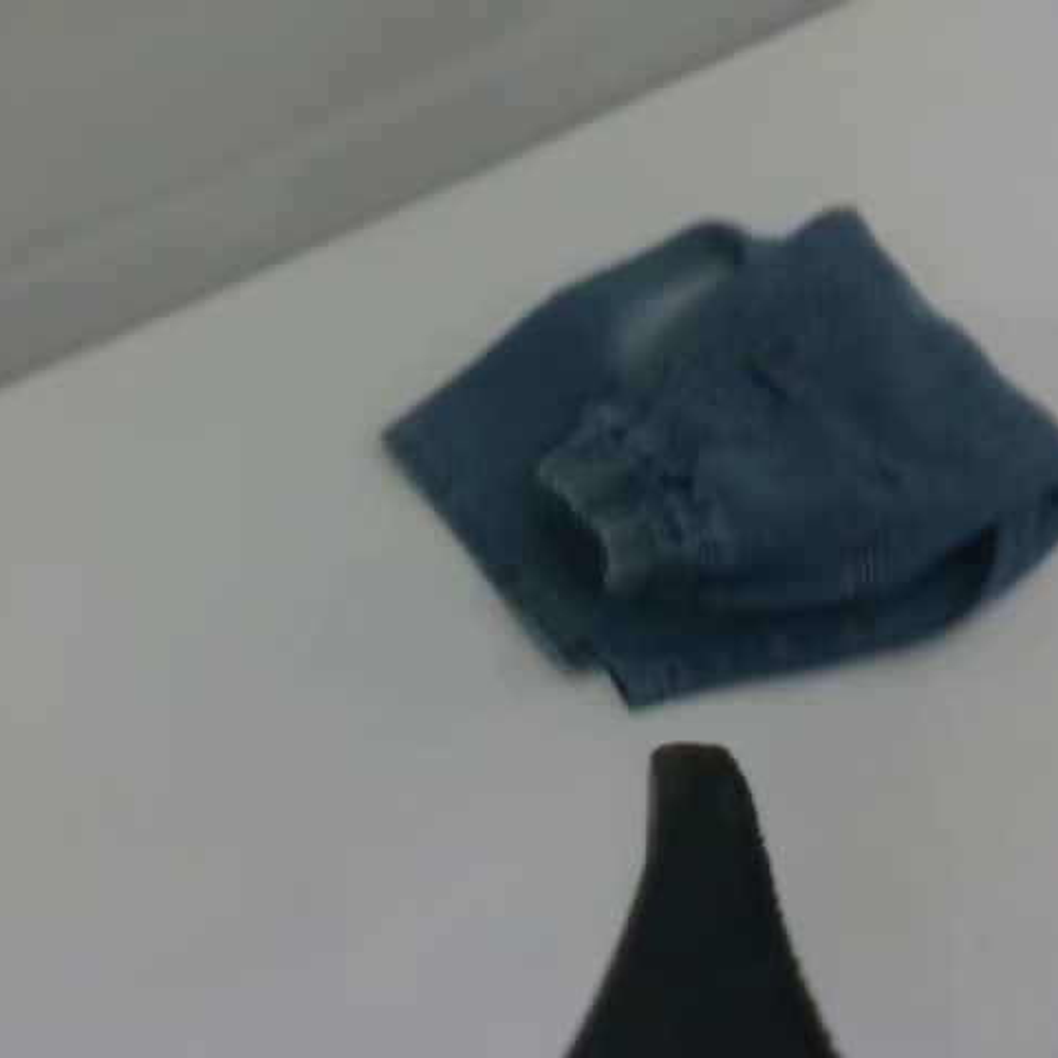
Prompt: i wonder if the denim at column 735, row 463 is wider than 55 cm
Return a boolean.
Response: False

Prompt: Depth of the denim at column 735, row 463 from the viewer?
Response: Around 61.7 cm

